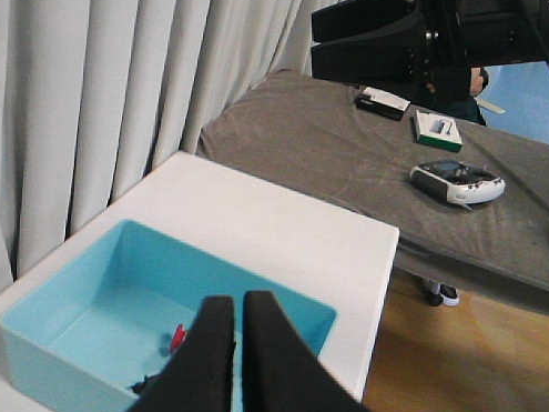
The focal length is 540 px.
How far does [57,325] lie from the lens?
2.103 feet

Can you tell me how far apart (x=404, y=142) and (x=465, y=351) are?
91.5 cm

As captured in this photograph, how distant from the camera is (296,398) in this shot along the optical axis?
79 mm

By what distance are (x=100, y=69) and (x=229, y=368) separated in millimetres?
678

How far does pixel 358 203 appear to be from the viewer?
1.113 m

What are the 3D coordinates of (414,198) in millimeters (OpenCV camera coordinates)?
(301, -17, 1188)

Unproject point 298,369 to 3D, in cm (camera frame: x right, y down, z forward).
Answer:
(0.4, 2.6, 8.8)

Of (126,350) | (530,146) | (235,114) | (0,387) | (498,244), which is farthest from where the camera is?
(530,146)

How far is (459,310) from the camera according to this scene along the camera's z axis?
2.147m

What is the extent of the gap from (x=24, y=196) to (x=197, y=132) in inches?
19.05

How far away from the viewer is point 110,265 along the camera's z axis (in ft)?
2.362

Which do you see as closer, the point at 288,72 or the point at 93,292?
the point at 93,292

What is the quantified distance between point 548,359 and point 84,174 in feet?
6.130

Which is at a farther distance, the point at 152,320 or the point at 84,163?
the point at 84,163

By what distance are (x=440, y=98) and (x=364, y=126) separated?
114.8cm

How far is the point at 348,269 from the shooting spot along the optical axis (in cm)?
91.2

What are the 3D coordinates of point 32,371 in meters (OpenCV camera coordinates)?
(-0.253, 0.172, 0.568)

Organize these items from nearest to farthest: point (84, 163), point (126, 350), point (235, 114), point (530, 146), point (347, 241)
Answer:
point (126, 350) < point (84, 163) < point (347, 241) < point (235, 114) < point (530, 146)

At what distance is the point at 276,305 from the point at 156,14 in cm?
73.8

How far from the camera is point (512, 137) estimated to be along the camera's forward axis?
5.382ft

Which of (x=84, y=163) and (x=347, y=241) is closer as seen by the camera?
(x=84, y=163)

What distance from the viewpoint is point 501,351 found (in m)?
2.010

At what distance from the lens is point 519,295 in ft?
3.526
